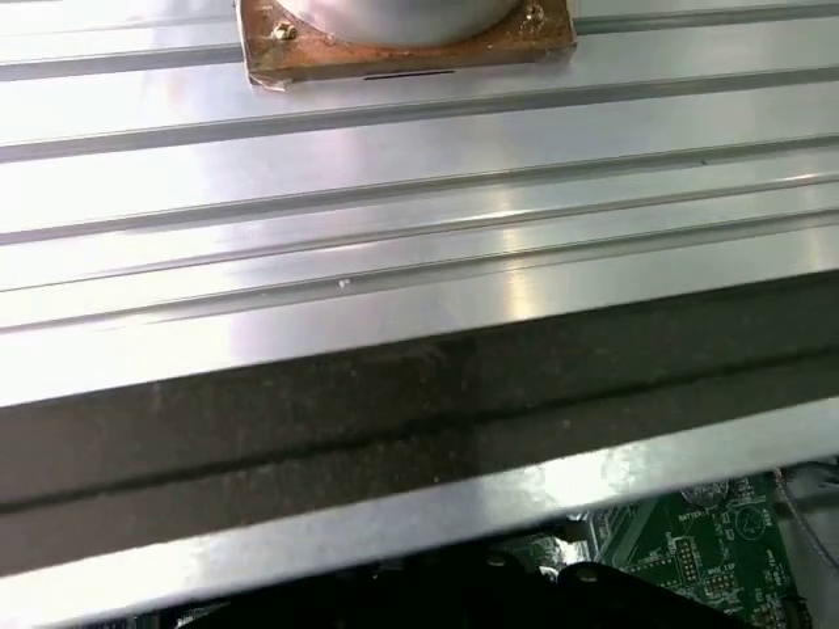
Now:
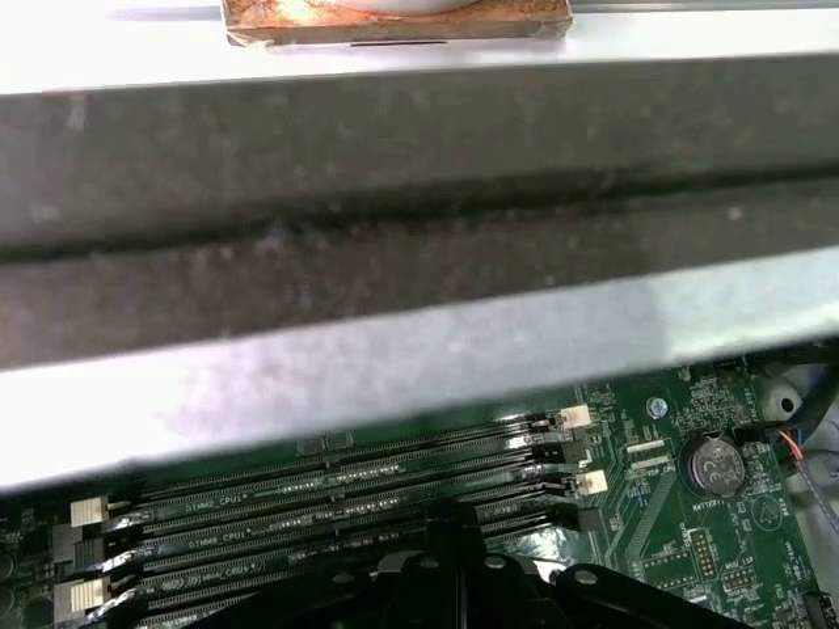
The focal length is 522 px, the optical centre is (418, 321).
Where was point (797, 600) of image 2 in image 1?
[776, 604]
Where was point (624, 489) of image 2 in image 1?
hidden
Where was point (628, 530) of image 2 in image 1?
[616, 537]
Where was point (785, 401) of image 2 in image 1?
hidden
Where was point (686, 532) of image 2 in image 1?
[671, 540]
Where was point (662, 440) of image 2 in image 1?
hidden
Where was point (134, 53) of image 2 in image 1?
[166, 96]
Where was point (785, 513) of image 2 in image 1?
[768, 523]
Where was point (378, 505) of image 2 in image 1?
hidden
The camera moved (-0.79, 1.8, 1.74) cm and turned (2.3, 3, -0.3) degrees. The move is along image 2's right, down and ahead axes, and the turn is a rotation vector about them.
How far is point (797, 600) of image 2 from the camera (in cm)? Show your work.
Same point in image 1: (776, 604)
Lens distortion: small
With the camera's turn undone = (776, 604) rotated by (-2.3, -3, 0.3) degrees = (743, 623)
Disparity in x = 743 − 797 = -54 px
Pixels from centre = 743 − 418 = 325 px
Depth = (focal length × move right − pixels from centre × move ahead) ÷ disparity = (522 × (-0.79) − 325 × 1.74) ÷ (-54) = (-412.38 − 565.5) ÷ (-54) = -977.88 ÷ (-54) = 18.1 cm
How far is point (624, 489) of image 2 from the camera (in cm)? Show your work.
Same point in image 1: hidden, so can't triangulate
Depth ≈ 18.0 cm
